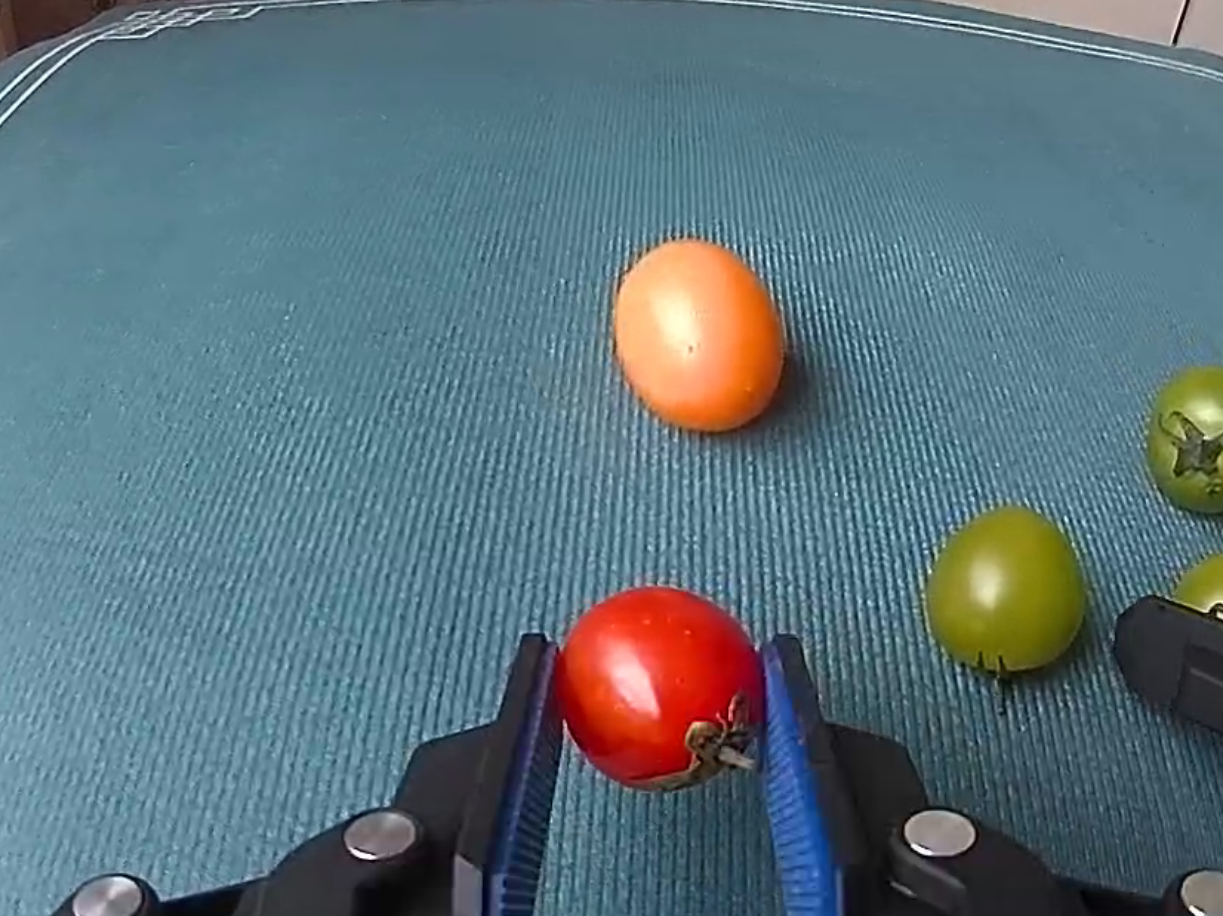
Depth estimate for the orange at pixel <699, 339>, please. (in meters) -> 0.183 m
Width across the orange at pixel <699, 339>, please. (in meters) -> 0.035 m
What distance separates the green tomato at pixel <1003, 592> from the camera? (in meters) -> 0.146 m
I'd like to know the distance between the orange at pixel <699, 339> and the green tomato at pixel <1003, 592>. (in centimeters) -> 7.7 cm
